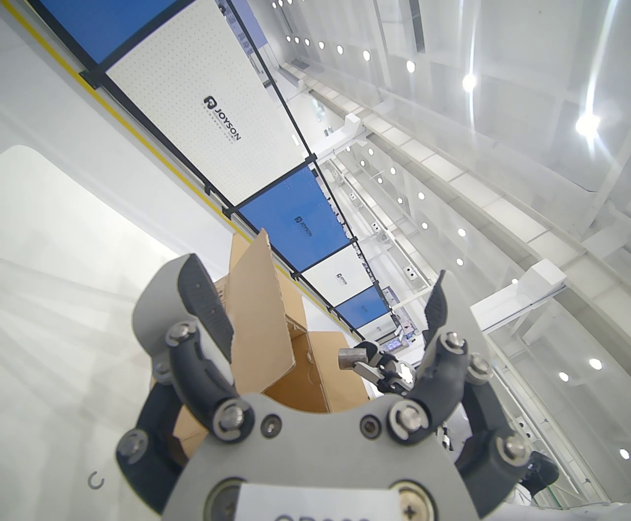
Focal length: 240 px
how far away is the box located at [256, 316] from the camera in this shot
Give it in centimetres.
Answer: 30
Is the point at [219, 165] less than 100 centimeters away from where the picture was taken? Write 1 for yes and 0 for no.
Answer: 0
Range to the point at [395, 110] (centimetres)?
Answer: 931
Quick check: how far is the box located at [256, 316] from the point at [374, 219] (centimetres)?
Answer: 896
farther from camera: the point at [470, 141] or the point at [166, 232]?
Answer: point at [470, 141]
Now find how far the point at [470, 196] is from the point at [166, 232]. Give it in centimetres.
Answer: 871
